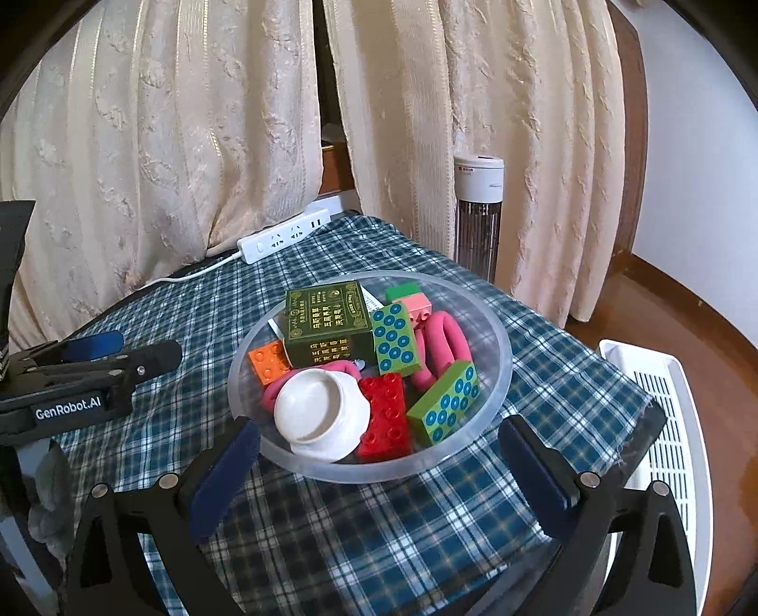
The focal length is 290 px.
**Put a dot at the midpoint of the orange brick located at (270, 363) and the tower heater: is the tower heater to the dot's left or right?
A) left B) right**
B

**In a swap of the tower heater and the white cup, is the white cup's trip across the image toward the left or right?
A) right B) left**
A

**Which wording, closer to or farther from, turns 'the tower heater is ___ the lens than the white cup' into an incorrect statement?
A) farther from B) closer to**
B

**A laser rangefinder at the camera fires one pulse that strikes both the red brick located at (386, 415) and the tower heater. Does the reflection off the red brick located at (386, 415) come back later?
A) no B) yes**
A

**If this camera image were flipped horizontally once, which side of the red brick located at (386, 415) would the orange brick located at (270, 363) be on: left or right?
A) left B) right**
B

